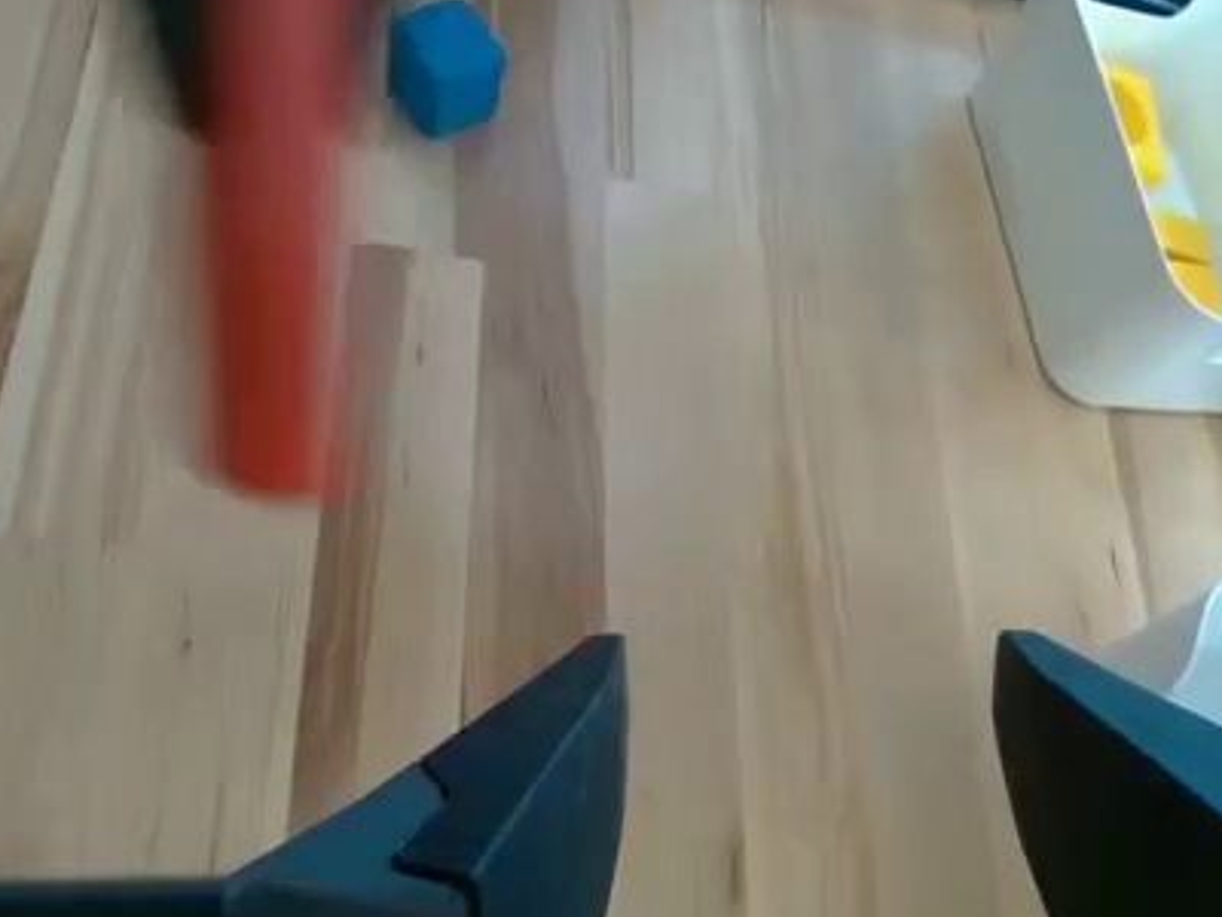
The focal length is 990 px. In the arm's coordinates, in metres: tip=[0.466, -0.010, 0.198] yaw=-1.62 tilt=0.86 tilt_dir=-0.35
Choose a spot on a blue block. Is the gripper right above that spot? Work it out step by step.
Blue block: pixel (447, 53)
Where the gripper would land: (528, 857)
Error right in the picture: about -0.060 m
Error up in the picture: about 0.257 m
Picture right, in the arm's axes = (cos(yaw), sin(yaw)) = (cos(-1.62), sin(-1.62)) = (-0.049, -0.999)
Picture up, in the arm's axes = (-sin(yaw), cos(yaw)) = (0.999, -0.049)
Move = error right * picture right + error up * picture up = -0.060 * (-0.049, -0.999) + 0.257 * (0.999, -0.049) = (0.260, 0.047) m
Goal = tip + move = (0.466, -0.010) + (0.260, 0.047) = (0.726, 0.037) m
Length of the move = sqrt(0.260^2 + 0.047^2) = 0.264 m
Lined up (within 0.02 m)? 0.264 >= 0.02, so no
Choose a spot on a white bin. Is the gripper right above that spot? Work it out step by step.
White bin: pixel (1141, 349)
Where the gripper would land: (528, 857)
Error right in the picture: about 0.214 m
Error up in the picture: about 0.194 m
Picture right, in the arm's axes = (cos(yaw), sin(yaw)) = (cos(-1.62), sin(-1.62)) = (-0.049, -0.999)
Picture up, in the arm's axes = (-sin(yaw), cos(yaw)) = (0.999, -0.049)
Move = error right * picture right + error up * picture up = 0.214 * (-0.049, -0.999) + 0.194 * (0.999, -0.049) = (0.183, -0.223) m
Goal = tip + move = (0.466, -0.010) + (0.183, -0.223) = (0.649, -0.233) m
Length of the move = sqrt(0.183^2 + (-0.223)^2) = 0.288 m
Lined up (within 0.02 m)? 0.288 >= 0.02, so no
